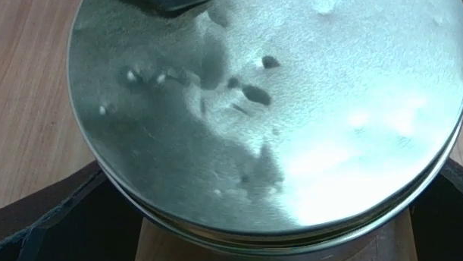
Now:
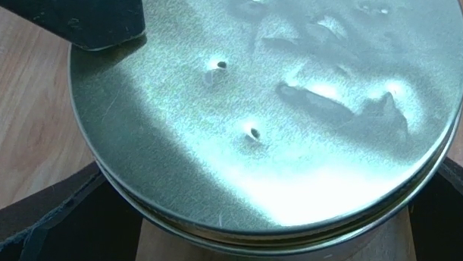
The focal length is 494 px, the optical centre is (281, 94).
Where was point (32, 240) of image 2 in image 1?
on the gripper
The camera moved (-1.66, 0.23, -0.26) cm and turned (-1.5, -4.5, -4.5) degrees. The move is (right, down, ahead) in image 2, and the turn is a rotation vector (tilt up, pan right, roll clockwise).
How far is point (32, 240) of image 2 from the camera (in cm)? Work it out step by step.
Same point in image 1: it moves with the camera, so can't triangulate
Estimated depth ≈ 7.8 cm
